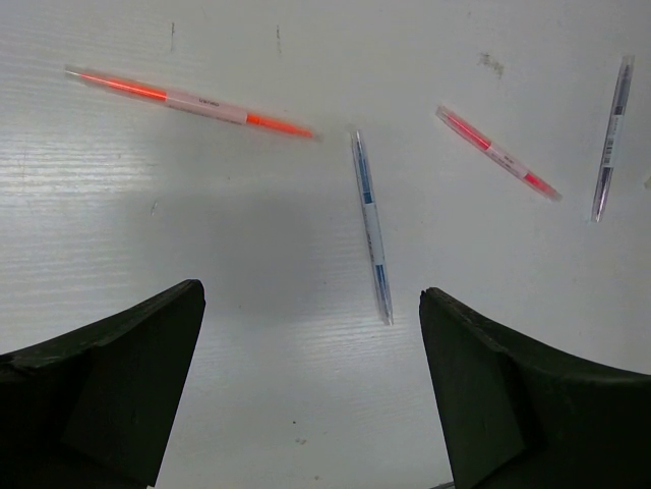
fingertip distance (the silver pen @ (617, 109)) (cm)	38.9
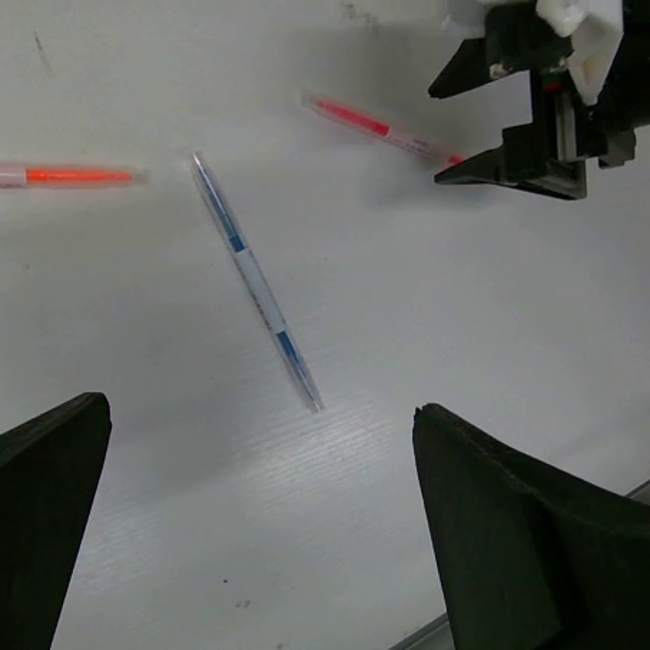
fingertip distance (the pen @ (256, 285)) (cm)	15.6
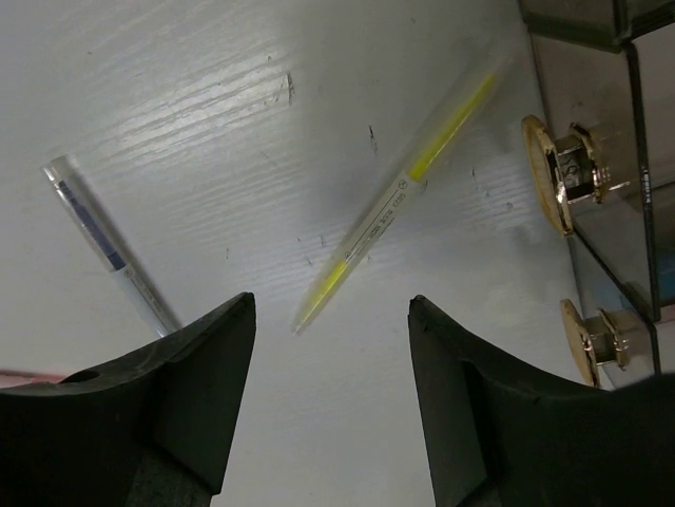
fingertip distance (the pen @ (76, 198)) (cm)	12.8
